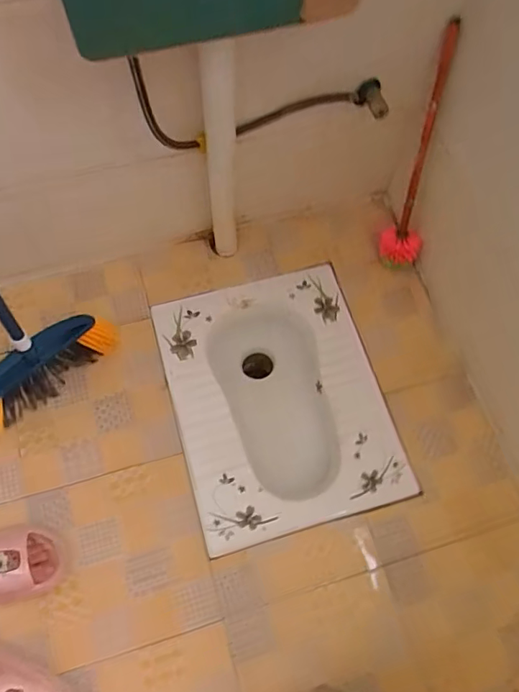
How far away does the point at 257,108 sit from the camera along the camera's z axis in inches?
33.02

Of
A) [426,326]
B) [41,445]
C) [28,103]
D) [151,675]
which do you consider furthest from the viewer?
[426,326]

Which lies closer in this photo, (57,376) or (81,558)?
(81,558)

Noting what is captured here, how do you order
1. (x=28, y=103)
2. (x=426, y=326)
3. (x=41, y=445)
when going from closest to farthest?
(x=28, y=103) < (x=41, y=445) < (x=426, y=326)

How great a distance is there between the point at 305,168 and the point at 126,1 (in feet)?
1.958

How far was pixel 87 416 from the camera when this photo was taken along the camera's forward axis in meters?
0.970

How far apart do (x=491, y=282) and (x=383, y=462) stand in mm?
408

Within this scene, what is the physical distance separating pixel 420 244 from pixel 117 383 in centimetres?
66.7

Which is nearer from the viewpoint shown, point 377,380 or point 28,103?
point 28,103

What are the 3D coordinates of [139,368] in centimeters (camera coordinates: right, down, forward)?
(-23.7, 4.5, 101.2)

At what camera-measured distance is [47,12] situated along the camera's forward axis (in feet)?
2.038

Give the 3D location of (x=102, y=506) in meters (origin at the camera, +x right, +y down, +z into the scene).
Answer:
(-0.281, 0.286, 0.918)

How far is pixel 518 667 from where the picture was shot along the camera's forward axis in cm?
83.0

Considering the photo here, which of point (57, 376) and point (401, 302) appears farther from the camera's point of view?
point (401, 302)

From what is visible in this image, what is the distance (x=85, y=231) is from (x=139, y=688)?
82.5 cm

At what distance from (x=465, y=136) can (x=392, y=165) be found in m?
0.196

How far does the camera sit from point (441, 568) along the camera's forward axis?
895mm

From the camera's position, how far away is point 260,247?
3.586 feet

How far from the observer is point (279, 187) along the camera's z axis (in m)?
1.065

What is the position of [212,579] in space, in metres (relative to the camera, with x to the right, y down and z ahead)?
(-0.081, 0.401, 0.883)

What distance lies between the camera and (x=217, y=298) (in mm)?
1074

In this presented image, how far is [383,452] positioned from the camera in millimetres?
969

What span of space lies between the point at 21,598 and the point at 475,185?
3.551 feet
